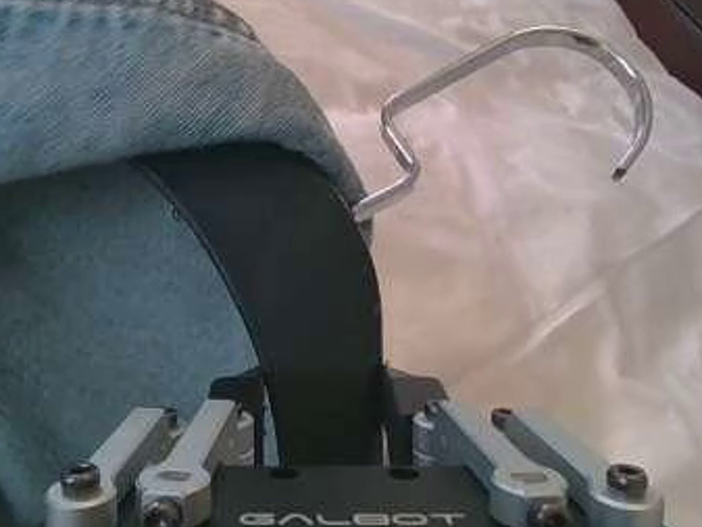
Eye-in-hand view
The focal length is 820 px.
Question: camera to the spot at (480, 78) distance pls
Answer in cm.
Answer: 86.0cm.

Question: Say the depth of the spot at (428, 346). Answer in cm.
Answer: That's 51.1cm.

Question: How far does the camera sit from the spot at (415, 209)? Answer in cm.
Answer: About 58.9cm from the camera.

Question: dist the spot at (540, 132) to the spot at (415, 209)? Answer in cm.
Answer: Best guess: 32.1cm.

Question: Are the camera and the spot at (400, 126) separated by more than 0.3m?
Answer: Yes.

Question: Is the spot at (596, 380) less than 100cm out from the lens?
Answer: Yes.

